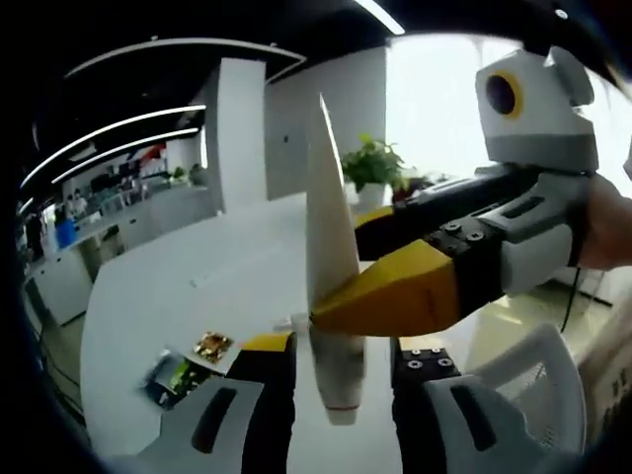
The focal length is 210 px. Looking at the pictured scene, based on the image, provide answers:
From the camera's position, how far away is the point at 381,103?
203.0cm

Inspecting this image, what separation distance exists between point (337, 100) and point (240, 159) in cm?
150.2

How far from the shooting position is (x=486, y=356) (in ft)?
0.819

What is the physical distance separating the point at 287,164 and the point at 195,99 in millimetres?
2629

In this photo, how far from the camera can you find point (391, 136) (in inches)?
84.30

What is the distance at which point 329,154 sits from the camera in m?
0.068

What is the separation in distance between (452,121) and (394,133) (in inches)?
27.66

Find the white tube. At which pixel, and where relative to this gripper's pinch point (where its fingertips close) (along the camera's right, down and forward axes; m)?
[328,265], offset (0.000, -0.043, -0.054)

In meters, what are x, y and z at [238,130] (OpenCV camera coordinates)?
(-1.250, -1.445, 2.214)

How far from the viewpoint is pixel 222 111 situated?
192.4cm

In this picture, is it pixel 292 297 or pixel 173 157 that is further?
pixel 173 157

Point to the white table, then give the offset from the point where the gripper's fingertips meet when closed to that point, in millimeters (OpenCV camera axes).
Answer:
[197,286], offset (-350, 62, 321)

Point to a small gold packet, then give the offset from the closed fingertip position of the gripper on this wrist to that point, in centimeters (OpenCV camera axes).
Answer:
(211, 347), offset (-21.6, 13.3, 16.5)

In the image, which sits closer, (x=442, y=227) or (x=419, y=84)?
(x=442, y=227)

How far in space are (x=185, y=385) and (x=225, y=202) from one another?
2.666 meters

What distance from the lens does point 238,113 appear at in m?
2.095

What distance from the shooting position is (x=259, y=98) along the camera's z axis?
220.4 centimetres

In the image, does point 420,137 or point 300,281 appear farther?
point 420,137

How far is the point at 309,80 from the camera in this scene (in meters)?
2.382

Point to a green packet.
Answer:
[176, 377]

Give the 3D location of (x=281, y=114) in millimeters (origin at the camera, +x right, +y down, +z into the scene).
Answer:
(-865, -2084, 2851)
